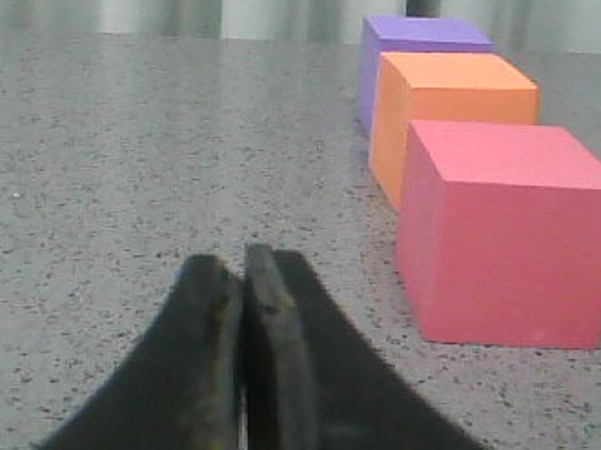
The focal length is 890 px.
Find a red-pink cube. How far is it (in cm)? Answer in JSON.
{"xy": [512, 208], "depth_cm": 29.1}
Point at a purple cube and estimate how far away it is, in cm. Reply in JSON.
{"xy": [387, 31], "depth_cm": 49.2}
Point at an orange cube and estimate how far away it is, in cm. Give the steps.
Location: (476, 86)
Opposite edges: (372, 142), (503, 60)
Apparent size = sqrt((503 - 372)^2 + (142 - 60)^2) = 155 px
True size ≈ 7.4 cm
Distance from the camera = focal length * true size / apparent size = 890 * 7.4 / 155 = 42.5 cm
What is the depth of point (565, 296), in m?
0.301
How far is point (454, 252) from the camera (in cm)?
29.6
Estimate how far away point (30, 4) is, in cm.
73.3
